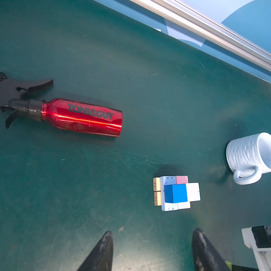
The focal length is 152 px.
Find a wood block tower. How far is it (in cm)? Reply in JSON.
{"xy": [176, 193], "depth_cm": 26.2}
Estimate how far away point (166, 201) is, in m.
0.28
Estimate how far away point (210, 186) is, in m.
0.37
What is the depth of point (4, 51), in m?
0.25
